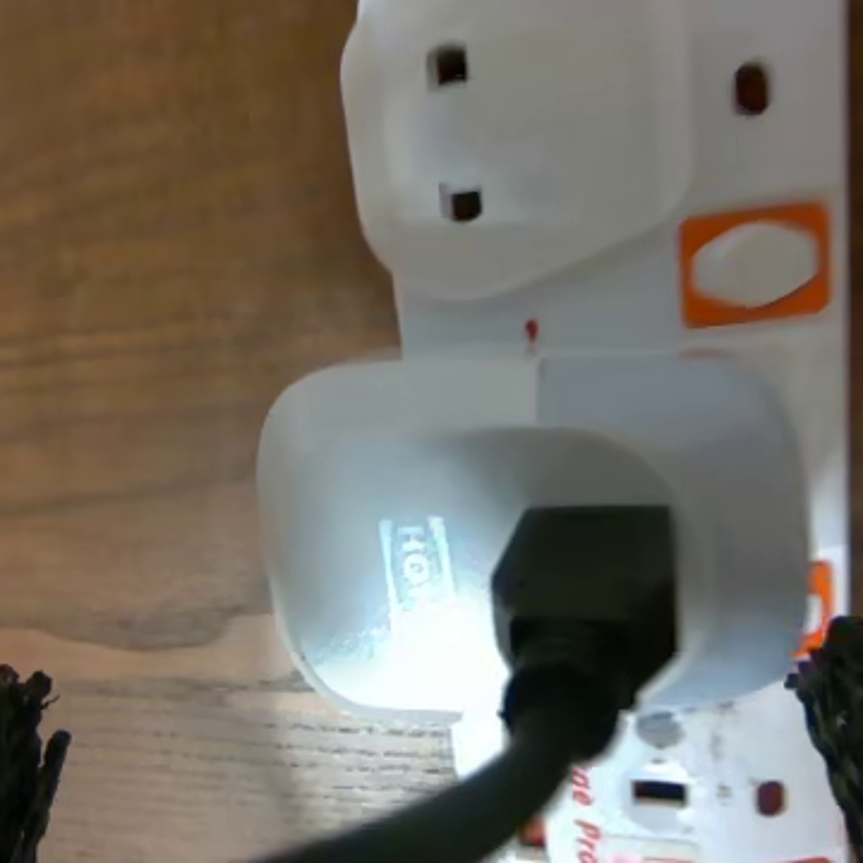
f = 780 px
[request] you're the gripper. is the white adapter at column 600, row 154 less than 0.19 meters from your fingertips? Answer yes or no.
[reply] yes
